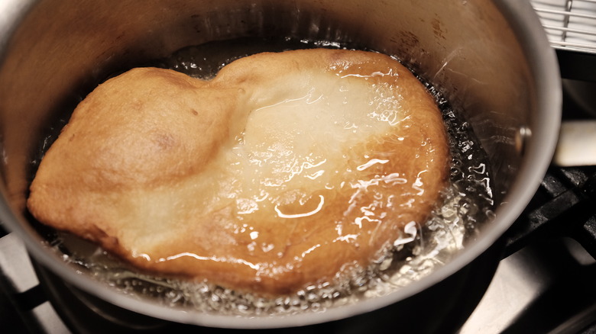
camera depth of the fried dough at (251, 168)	34.7 cm
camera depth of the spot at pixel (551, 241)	37.5 cm
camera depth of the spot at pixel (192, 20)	41.6 cm
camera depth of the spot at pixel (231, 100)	35.7 cm
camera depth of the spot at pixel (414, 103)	37.2 cm
